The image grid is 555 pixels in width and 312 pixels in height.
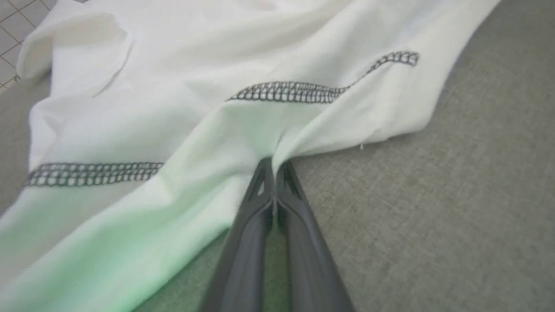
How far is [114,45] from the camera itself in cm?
15.4

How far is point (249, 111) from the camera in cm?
9.9

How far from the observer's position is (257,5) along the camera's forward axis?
150 mm

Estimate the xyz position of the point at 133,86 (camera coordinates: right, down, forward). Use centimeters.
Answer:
(-8.3, -4.0, 12.8)

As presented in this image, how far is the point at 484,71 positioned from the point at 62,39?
271 mm

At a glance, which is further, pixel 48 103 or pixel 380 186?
pixel 48 103

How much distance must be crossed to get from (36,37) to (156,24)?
0.312 feet

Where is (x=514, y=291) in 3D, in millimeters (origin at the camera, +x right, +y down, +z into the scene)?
(76, 43, 74)

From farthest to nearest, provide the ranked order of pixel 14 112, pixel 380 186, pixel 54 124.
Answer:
pixel 14 112 → pixel 54 124 → pixel 380 186

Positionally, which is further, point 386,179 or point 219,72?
point 219,72

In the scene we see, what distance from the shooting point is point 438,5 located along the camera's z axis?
0.435 ft

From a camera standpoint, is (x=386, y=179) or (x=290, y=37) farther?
(x=290, y=37)

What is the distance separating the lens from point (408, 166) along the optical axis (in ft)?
0.313

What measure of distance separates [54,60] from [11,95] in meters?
0.043

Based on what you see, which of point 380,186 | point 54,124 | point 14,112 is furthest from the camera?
point 14,112

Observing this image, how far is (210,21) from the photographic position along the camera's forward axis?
14.8cm

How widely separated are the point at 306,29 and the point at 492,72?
98 mm

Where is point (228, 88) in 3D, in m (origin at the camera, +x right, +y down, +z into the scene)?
(-0.026, -0.036, 0.122)

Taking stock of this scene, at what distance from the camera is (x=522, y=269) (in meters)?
0.077

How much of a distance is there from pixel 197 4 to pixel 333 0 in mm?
96

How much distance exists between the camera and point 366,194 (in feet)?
0.308

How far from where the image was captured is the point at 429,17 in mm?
129

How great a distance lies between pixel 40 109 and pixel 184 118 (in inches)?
3.71
